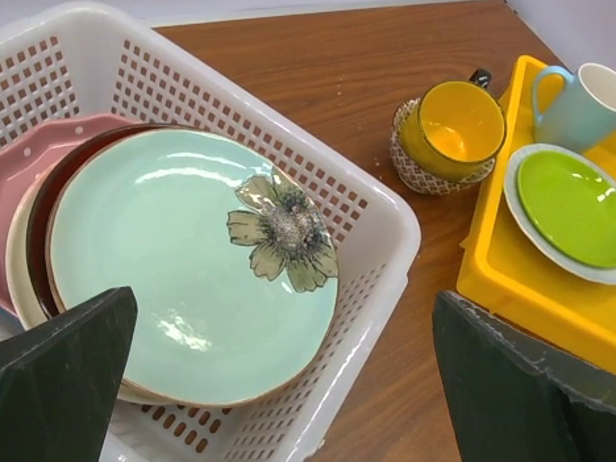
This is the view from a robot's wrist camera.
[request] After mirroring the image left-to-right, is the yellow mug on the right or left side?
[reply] left
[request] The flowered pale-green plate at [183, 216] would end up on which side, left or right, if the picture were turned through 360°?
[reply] left
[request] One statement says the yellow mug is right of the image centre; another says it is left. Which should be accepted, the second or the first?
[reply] the first
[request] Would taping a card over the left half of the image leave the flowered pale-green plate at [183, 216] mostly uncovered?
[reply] no
